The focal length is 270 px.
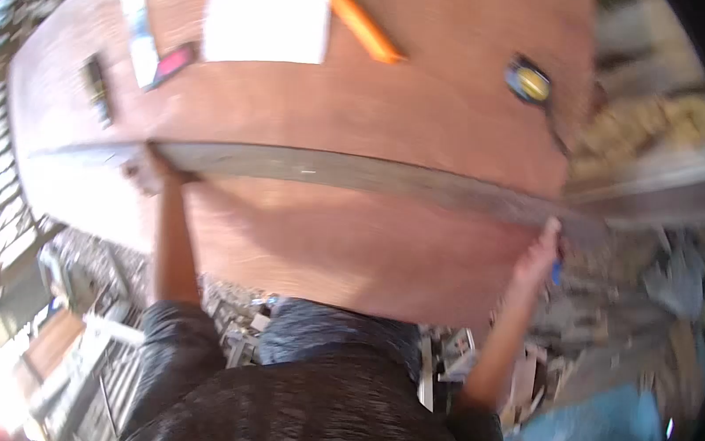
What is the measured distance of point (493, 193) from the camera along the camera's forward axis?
0.382 m

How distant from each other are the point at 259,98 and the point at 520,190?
42.8cm

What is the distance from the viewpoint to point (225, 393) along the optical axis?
18.9 centimetres

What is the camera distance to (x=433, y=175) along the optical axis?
38.7cm

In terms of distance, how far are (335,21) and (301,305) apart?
535mm

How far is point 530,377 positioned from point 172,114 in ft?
7.587

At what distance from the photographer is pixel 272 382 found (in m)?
0.225

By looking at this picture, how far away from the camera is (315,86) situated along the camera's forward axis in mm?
351

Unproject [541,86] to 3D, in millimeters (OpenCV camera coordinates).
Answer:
(259, -182, 265)

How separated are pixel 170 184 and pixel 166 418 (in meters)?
0.391

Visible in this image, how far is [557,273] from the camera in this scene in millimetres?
348

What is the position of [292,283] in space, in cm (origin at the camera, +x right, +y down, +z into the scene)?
(-12.4, 13.3, 54.8)

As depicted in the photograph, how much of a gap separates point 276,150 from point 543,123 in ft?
1.400

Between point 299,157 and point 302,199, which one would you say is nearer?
point 299,157

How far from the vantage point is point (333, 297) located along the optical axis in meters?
0.545

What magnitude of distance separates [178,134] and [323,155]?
0.867 ft

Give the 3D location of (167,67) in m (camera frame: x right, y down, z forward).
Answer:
(-0.311, -0.278, 0.335)

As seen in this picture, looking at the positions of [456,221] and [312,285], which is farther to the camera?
[312,285]

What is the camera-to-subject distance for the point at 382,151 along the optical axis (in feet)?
1.251

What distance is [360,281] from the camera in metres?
0.516
